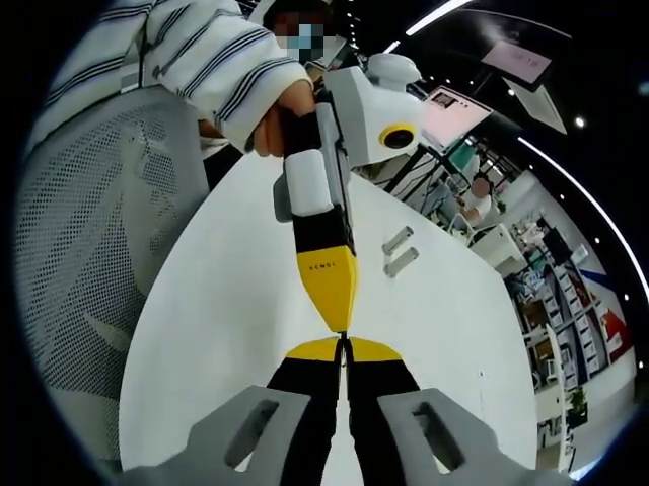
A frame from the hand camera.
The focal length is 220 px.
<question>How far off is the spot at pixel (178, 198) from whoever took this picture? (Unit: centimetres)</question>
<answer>The spot at pixel (178, 198) sits about 20.9 centimetres away.</answer>
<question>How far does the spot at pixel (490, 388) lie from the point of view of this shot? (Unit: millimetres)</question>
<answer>Its depth is about 315 millimetres.</answer>
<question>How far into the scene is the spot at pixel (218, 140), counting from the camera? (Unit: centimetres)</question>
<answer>I'd say 62.5 centimetres.</answer>
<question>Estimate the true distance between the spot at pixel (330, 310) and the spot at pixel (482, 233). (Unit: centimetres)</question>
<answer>357.0 centimetres or so.</answer>
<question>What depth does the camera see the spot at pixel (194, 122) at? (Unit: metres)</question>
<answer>Its depth is about 0.187 metres.</answer>
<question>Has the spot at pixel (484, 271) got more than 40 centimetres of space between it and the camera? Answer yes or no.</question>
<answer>yes</answer>
